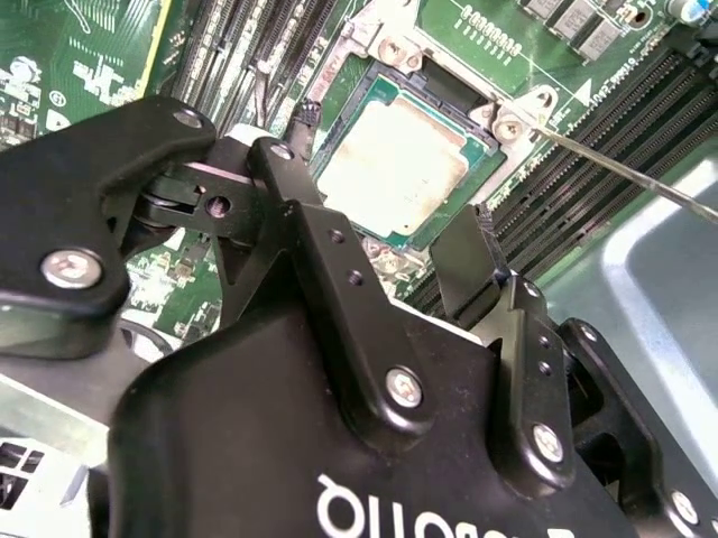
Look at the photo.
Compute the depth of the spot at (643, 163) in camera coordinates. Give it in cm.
15.5 cm
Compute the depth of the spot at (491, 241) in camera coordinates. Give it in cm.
14.2 cm
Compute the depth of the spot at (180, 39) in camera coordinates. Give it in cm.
12.4 cm
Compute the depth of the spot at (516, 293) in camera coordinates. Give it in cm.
11.9 cm
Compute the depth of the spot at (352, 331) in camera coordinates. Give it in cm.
7.2 cm
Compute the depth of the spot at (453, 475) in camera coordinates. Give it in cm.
6.8 cm
